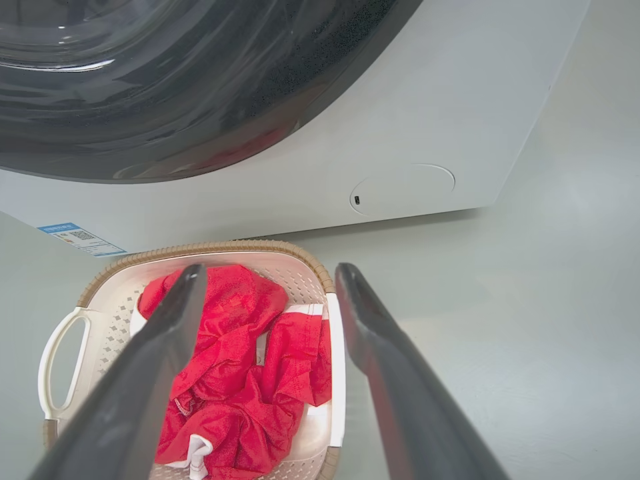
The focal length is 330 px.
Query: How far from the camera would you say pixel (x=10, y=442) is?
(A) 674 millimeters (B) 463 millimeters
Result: (B)
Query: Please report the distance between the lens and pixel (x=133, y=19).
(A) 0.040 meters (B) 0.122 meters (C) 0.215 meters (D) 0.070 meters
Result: (C)
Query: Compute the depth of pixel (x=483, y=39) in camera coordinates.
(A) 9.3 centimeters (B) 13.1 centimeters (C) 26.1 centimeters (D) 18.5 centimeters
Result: (C)
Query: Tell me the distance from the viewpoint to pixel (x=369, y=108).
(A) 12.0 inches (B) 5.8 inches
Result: (A)
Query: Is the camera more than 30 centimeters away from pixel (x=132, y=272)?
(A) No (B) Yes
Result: (B)
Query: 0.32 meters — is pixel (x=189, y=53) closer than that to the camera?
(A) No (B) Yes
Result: (B)
